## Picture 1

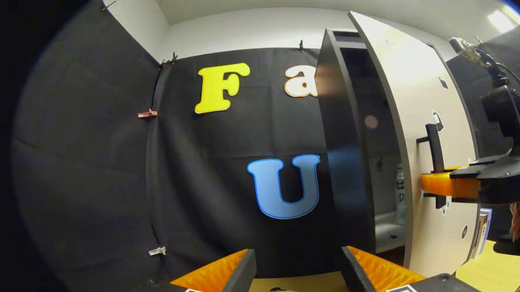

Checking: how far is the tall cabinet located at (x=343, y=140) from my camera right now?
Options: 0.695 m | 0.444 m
0.444 m
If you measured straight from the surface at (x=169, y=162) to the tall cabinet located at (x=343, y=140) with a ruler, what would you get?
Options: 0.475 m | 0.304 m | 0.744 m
0.744 m
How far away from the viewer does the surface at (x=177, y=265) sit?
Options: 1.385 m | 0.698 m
0.698 m
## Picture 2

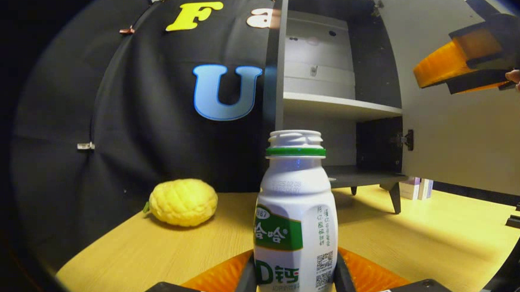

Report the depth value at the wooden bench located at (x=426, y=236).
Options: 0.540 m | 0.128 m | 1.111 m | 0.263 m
0.263 m
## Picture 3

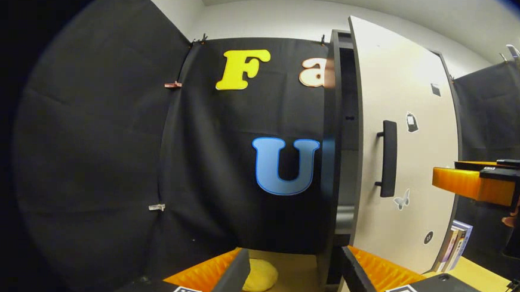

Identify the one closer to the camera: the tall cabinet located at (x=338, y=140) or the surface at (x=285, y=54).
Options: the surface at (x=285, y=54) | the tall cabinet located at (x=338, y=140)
the tall cabinet located at (x=338, y=140)
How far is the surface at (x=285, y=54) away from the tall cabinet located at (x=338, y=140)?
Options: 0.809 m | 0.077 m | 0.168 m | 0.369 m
0.809 m
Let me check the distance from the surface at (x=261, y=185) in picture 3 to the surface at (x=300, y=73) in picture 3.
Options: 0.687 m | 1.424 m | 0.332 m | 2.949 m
0.687 m
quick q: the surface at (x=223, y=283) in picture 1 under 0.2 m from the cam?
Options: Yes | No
Yes
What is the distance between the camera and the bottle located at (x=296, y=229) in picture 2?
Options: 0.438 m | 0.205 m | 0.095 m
0.095 m
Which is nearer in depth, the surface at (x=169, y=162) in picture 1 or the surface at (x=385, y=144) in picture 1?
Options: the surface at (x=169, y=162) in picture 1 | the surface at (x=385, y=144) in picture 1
the surface at (x=385, y=144) in picture 1
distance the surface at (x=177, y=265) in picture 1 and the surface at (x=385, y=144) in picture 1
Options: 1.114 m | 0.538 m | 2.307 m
1.114 m
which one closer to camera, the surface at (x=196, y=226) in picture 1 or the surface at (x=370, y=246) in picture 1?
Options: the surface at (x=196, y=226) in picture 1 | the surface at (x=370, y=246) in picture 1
the surface at (x=370, y=246) in picture 1
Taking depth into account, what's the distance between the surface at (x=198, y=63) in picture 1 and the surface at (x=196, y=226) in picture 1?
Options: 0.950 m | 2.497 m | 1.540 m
0.950 m
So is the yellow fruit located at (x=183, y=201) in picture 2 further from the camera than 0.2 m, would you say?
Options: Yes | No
Yes
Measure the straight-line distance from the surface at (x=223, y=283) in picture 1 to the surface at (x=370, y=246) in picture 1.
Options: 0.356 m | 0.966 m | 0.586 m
0.356 m
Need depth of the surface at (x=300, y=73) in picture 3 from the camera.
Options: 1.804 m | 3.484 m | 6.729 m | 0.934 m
0.934 m
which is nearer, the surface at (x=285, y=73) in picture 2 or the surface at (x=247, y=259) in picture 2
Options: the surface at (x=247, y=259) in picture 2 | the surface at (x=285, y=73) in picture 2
the surface at (x=247, y=259) in picture 2
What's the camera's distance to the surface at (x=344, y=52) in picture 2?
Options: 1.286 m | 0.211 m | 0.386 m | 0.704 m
0.704 m
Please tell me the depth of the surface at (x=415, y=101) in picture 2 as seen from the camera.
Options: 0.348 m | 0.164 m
0.348 m
